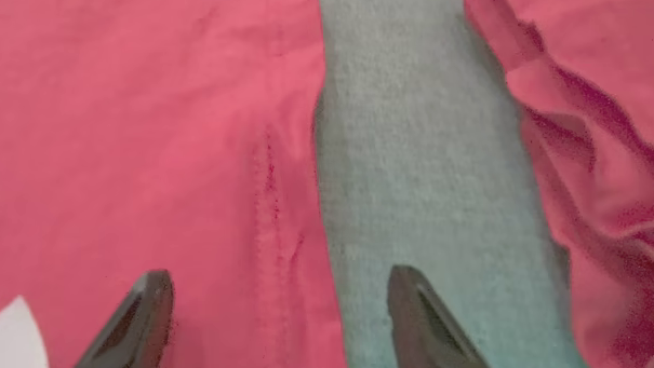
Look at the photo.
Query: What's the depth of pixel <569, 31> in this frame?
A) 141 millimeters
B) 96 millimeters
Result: A)
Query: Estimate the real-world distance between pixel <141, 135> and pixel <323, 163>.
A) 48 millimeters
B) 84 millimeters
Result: A)
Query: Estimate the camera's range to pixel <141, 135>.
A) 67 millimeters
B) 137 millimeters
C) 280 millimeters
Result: B)
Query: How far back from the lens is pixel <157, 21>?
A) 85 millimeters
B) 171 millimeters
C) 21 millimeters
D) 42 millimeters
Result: B)
